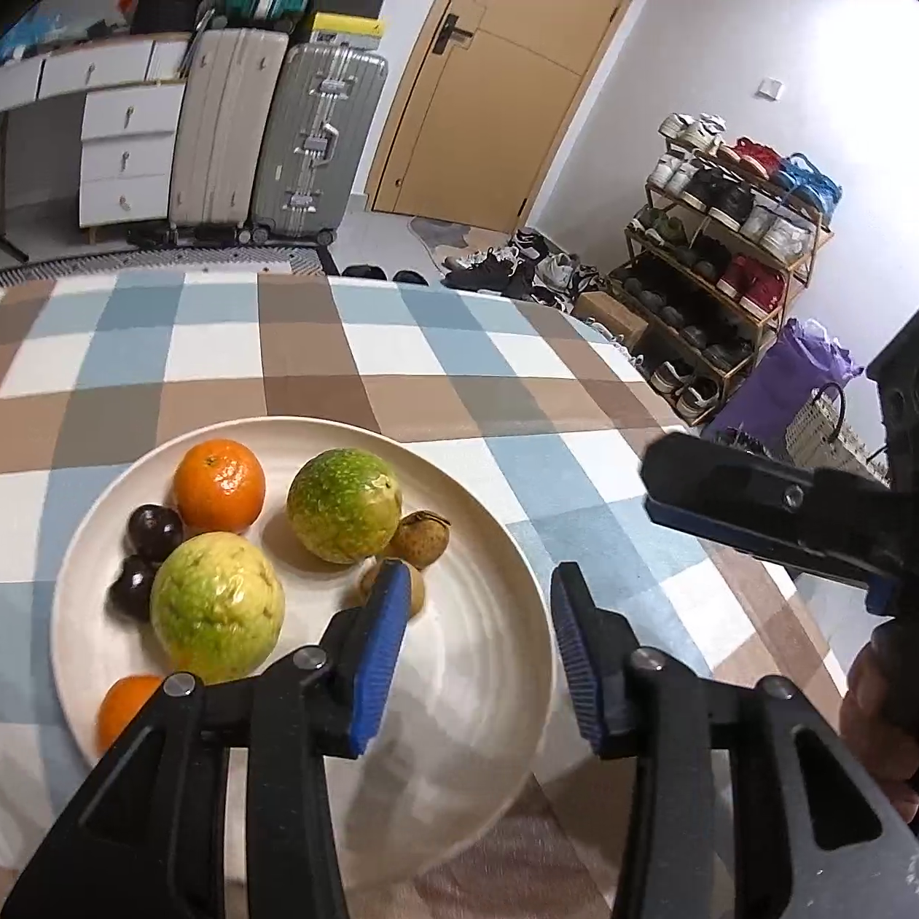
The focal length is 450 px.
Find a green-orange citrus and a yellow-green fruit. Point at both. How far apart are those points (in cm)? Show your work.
Green-orange citrus: pixel (345, 505), depth ≈ 16.0 cm
Yellow-green fruit: pixel (217, 603), depth ≈ 11.3 cm
Gap in the image plane ≈ 3.9 cm
Depth gap = 16.0 − 11.3 = 4.7 cm
Straight-line distance = √(gap in the image plane² + depth gap²) = √(3.9² + 4.7²) = 6.1 cm
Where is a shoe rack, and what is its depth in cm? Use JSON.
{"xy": [727, 278], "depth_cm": 129.8}
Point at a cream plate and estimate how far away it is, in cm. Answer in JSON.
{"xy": [494, 700], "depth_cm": 16.4}
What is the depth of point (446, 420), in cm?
28.8
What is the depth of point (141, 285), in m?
0.27
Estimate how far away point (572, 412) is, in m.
0.35
